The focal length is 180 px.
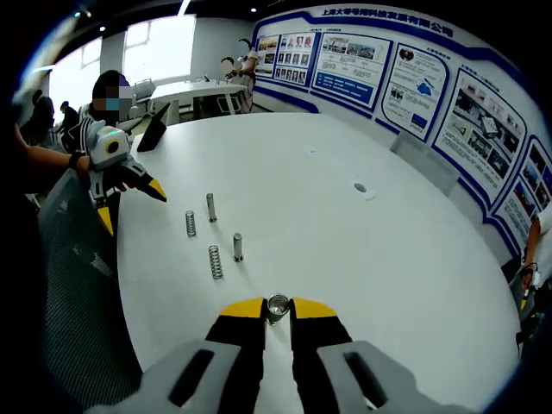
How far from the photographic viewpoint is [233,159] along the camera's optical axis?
475 millimetres

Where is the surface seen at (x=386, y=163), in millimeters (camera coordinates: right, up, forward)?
(469, 215, 675)

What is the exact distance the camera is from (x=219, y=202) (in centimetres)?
35.4

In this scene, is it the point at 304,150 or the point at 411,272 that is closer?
the point at 411,272

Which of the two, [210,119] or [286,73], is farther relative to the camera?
[286,73]

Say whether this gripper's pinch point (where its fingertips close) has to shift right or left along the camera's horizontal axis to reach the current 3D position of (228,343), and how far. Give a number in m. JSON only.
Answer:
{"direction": "left", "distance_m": 0.024}

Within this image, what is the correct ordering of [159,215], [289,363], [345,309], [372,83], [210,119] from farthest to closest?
[372,83] > [210,119] > [159,215] > [345,309] > [289,363]

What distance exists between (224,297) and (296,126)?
2.516ft

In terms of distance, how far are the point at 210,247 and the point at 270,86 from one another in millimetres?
3950

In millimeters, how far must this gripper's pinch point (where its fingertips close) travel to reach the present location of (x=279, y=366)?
137

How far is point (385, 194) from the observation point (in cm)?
48.5

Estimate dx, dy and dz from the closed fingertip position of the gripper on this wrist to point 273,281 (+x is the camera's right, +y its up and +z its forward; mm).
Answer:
(-12, -40, 130)

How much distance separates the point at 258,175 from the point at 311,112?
272.5cm

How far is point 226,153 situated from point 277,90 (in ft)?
11.176

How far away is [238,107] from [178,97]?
90.5 cm

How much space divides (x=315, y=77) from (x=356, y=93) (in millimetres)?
824

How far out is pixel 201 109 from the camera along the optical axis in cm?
226.3

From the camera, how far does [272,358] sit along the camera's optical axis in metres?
0.175

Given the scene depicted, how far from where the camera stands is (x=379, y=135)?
6.073 ft

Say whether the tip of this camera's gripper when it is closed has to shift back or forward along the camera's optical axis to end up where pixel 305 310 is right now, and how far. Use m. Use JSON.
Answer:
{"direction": "back", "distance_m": 0.039}

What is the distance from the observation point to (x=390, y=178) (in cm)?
57.8

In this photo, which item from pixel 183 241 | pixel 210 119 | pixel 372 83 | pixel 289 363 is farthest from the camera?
pixel 372 83

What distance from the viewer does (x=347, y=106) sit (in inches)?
80.61

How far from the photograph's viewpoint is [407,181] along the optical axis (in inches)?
23.58

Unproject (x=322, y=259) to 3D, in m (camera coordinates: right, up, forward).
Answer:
(0.072, -0.079, 0.296)

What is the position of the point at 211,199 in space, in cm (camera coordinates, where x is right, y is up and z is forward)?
(-11.0, 2.1, 28.1)
